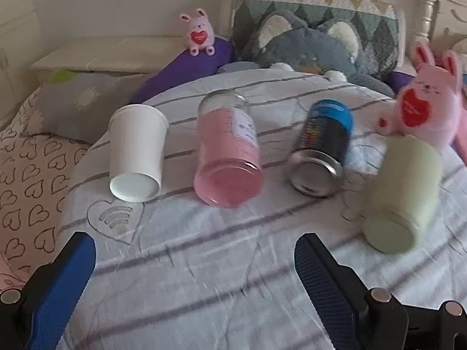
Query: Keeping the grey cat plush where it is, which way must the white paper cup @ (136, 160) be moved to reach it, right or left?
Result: Right
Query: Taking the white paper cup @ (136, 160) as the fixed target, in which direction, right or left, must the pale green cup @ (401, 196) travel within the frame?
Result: Left
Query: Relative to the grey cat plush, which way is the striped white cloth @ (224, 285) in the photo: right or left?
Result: Left
